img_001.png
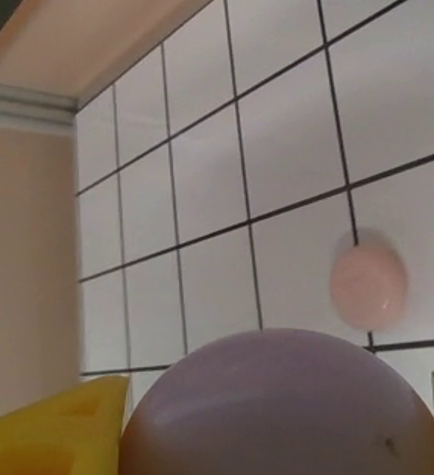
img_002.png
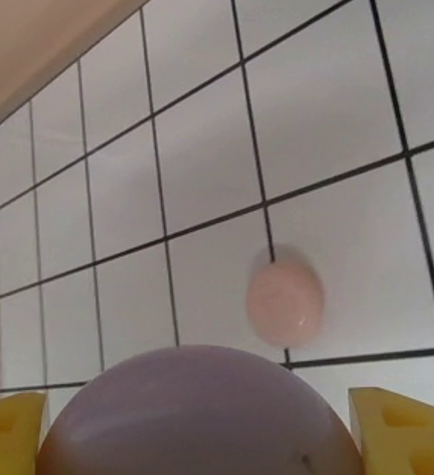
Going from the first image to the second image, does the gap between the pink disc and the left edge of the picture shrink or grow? shrink
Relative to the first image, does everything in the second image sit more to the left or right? left
